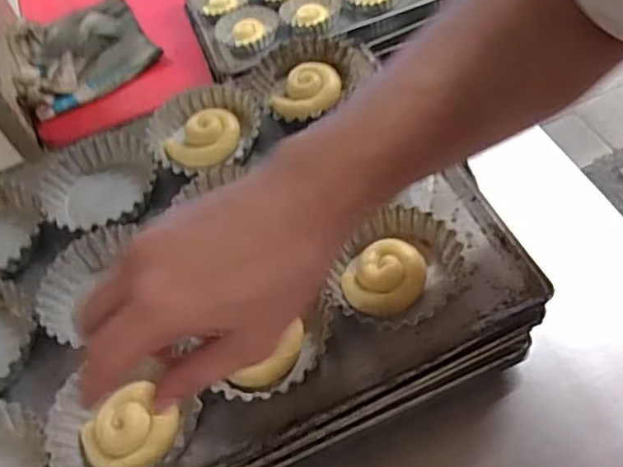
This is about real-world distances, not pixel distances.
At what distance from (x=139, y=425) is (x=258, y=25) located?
28.13 inches

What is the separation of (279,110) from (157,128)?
4.43 inches

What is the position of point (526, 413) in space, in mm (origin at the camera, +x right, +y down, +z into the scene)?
(168, 140, 477)

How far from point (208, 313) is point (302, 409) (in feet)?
0.495

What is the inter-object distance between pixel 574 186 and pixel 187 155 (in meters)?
0.385

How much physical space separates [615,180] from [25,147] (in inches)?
55.96

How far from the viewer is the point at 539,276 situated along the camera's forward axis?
42.7 centimetres

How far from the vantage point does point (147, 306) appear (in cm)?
27.5

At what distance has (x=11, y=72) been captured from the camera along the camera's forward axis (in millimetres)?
1027

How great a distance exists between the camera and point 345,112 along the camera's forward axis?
1.025 ft

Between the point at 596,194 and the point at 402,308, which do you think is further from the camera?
the point at 596,194

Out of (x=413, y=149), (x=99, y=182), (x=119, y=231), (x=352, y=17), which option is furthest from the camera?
(x=352, y=17)

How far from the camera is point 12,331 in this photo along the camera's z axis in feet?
1.608

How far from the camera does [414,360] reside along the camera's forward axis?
0.409m

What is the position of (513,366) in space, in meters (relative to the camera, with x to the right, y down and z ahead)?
(0.166, 0.108, 0.500)

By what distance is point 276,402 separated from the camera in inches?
16.03

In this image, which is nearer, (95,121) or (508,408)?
(508,408)

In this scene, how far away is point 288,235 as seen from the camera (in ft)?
0.941

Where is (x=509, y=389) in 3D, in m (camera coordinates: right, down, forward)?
(0.160, 0.125, 0.491)

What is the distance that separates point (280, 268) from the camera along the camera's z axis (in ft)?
0.935

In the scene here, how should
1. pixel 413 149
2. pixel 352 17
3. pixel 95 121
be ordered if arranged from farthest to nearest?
pixel 95 121 > pixel 352 17 > pixel 413 149

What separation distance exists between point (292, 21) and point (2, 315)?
0.634 m
